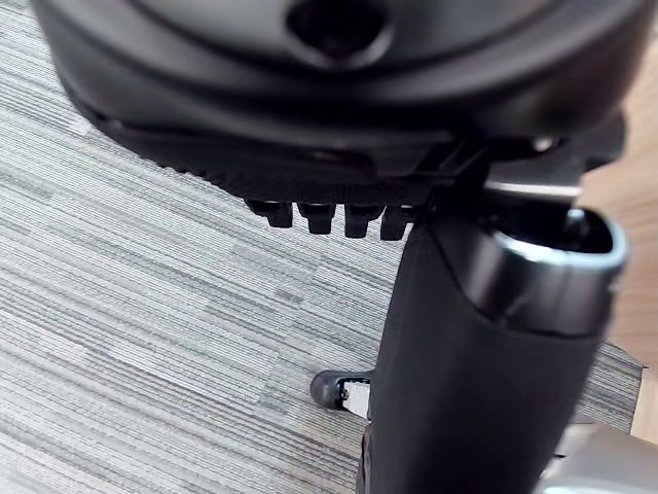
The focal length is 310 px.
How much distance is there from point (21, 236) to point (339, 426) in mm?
630

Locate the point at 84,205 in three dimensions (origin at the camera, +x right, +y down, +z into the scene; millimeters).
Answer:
(-450, -100, 535)

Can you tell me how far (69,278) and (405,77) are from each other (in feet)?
2.178

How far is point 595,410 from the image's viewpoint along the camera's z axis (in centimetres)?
52.6

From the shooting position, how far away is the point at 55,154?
21.55 inches

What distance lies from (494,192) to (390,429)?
0.176 feet

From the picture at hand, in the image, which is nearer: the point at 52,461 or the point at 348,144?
the point at 348,144

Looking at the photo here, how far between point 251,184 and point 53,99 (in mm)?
775

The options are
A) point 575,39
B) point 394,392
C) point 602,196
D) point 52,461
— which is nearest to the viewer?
point 575,39

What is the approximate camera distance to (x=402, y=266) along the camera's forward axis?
78 millimetres

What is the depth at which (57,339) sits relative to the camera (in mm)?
495

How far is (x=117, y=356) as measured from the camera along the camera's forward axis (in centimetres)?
49.7

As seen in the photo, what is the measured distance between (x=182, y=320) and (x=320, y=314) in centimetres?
23.0

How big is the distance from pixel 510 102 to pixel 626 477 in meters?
0.173

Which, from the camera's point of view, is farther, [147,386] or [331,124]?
[147,386]

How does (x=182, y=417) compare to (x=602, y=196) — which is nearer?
(x=602, y=196)

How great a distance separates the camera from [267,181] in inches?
2.70

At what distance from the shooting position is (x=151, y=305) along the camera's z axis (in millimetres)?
514

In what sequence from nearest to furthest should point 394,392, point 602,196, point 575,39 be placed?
point 575,39 < point 394,392 < point 602,196

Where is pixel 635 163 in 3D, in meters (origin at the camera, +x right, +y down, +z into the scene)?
(0.226, -0.077, 0.233)

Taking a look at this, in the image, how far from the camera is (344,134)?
0.155 ft

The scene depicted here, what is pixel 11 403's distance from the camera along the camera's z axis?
470 mm

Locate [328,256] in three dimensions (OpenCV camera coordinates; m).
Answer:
(-0.024, -0.011, 0.549)
